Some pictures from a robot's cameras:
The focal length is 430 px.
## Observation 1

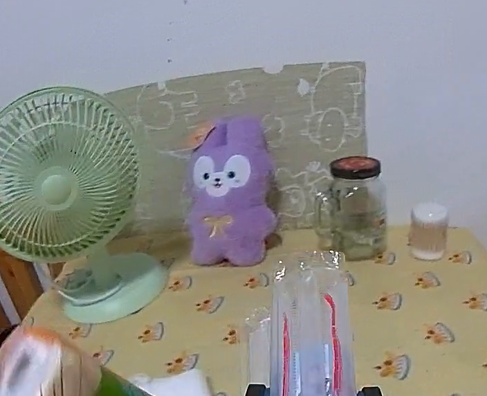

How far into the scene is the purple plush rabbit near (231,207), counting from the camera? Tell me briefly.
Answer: Somewhere near 62.8 centimetres.
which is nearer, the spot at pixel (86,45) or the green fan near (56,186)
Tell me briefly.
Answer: The green fan near (56,186) is closest.
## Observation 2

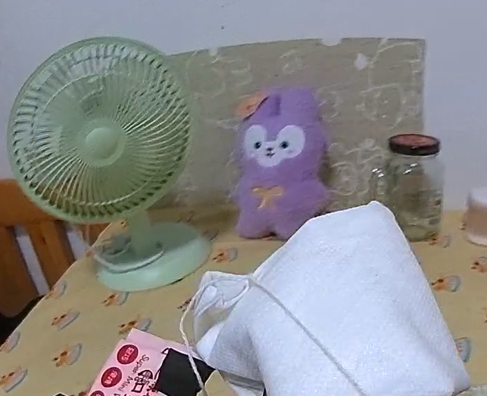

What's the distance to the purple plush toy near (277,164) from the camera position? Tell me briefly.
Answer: 59.9 centimetres from the camera.
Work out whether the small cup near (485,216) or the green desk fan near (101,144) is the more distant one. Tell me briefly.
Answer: I'd go with the small cup.
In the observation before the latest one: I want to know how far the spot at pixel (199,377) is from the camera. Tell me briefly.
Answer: I'd say 40.0 centimetres.
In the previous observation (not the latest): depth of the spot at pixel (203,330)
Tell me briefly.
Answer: 50.9 centimetres, roughly.
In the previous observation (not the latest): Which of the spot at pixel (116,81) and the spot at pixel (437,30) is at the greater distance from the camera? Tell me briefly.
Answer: That would be the spot at pixel (116,81).
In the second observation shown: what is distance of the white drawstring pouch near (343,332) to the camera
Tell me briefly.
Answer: 9.4 centimetres, roughly.
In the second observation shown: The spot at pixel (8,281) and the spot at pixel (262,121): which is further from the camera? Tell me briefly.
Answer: I think the spot at pixel (8,281).
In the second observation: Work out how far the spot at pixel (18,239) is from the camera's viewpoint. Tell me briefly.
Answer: 90.6 centimetres.
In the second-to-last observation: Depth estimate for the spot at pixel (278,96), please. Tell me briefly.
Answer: 66.5 centimetres or so.
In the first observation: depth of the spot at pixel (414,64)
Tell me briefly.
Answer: Depth: 60.6 centimetres.
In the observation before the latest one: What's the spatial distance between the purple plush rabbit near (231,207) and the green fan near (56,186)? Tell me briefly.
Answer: approx 26.2 centimetres
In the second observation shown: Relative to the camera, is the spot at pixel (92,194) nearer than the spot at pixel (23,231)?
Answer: Yes.
